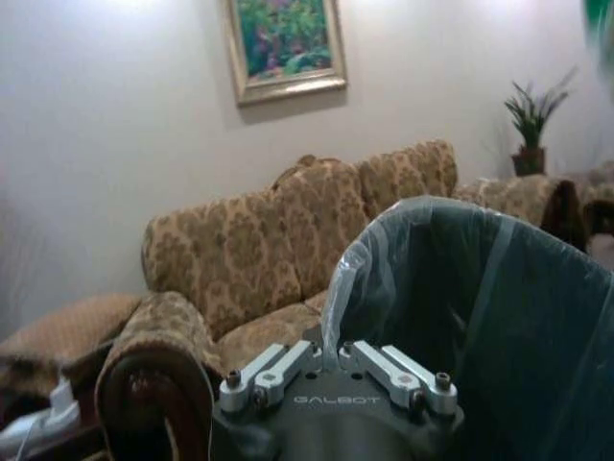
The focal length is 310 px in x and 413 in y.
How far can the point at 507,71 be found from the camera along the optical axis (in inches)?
110.86

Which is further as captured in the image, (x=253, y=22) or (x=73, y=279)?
(x=253, y=22)

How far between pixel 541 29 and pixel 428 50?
1.376 metres

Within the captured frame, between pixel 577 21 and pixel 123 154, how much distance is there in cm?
415.8

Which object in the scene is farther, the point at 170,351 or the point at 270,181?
the point at 270,181

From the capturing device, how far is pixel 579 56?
10.348ft

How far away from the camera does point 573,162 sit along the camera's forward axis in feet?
10.163

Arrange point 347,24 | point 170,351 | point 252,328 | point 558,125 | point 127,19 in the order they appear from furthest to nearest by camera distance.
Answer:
point 558,125 > point 347,24 > point 127,19 > point 252,328 > point 170,351

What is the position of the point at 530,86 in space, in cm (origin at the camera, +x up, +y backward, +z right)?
(103.3, -292.0, 206.2)

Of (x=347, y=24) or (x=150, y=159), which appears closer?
(x=150, y=159)

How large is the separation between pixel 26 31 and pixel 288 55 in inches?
54.65

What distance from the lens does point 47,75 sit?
5.294 feet

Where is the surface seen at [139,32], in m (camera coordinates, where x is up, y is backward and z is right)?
(0.854, -1.761, -0.972)

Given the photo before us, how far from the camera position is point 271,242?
5.663 feet

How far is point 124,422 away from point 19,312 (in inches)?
43.09

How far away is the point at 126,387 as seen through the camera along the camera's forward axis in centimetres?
96.5

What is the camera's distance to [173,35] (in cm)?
182.5

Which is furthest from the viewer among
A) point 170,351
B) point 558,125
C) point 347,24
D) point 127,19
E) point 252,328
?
point 558,125

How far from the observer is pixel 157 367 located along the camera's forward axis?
1.008 m

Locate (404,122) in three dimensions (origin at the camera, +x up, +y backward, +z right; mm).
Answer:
(647, -2427, 726)

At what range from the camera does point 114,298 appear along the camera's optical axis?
4.851ft

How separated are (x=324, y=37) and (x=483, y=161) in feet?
5.325

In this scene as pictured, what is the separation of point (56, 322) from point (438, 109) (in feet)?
8.760
